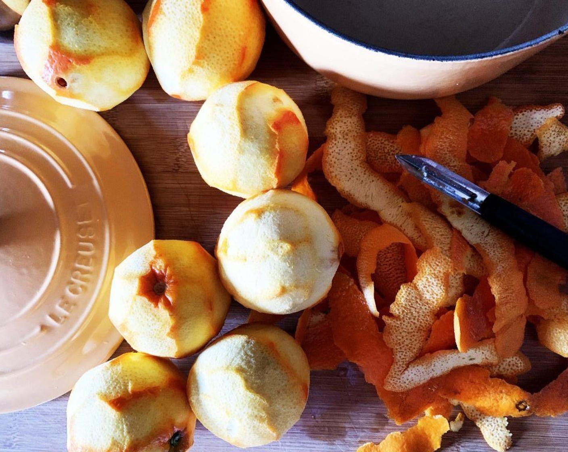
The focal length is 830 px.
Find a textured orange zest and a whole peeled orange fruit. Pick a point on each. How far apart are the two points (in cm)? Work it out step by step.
Textured orange zest: at (358, 167), depth ≈ 49.7 cm
Whole peeled orange fruit: at (250, 385), depth ≈ 45.0 cm
Gap across the image ≈ 13.6 cm
Depth gap = 49.7 − 45.0 = 4.7 cm
Total distance = √(gap across the image² + depth gap²) = √(13.6² + 4.7²) = 14.4 cm
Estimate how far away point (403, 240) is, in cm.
49.0
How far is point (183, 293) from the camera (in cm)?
45.4
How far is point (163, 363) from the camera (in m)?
0.485
